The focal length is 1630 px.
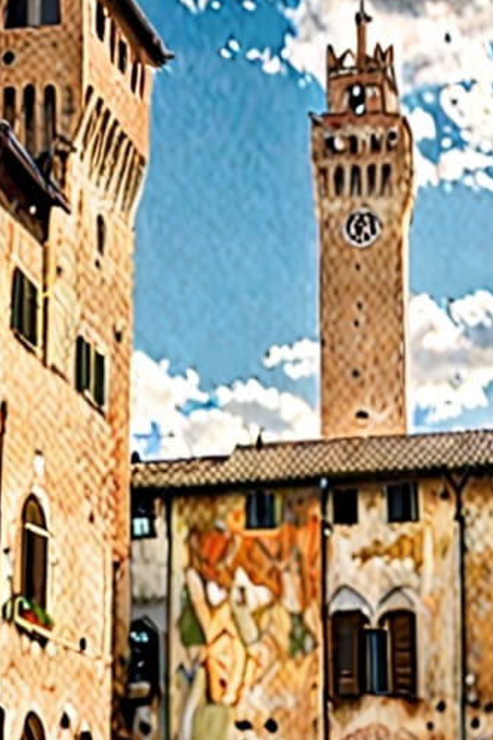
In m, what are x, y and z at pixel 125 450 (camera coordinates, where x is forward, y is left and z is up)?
(32.01, 2.39, -1.59)

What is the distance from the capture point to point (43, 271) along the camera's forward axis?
78.5 ft

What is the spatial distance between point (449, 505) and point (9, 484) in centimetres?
1373

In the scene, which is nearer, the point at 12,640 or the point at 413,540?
the point at 12,640

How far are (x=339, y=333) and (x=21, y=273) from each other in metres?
40.7

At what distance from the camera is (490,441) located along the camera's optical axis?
111ft

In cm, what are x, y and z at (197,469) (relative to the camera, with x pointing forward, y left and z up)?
(3451, 104, -213)

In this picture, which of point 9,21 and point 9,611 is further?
point 9,21

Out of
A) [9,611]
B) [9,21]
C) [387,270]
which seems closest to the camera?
[9,611]

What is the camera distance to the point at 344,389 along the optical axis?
62011mm

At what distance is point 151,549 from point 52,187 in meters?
12.0

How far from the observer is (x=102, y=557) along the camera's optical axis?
86.8 feet

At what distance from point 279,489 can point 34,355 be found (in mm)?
11758

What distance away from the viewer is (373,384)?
203 feet

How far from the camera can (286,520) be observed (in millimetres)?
33571

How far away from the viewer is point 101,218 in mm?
28475

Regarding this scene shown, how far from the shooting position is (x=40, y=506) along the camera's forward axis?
23000 mm

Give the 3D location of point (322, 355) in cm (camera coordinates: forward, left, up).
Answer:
(6311, -292, 53)

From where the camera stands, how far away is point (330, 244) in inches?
2534

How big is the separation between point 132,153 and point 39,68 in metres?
2.58

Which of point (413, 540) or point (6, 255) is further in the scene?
point (413, 540)

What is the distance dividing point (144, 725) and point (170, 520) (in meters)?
4.30

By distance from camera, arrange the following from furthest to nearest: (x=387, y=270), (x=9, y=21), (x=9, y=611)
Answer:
(x=387, y=270), (x=9, y=21), (x=9, y=611)
